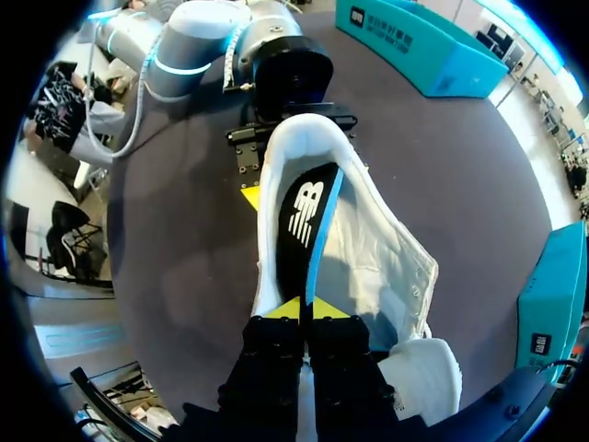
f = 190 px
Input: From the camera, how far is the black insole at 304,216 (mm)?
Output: 117 mm
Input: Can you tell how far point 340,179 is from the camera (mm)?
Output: 117 mm
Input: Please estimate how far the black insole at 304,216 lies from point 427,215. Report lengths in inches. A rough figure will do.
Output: 7 in
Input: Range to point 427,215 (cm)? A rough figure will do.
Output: 20 cm
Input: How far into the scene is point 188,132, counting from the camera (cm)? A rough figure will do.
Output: 24 cm
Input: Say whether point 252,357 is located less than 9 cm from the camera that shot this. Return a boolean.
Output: True
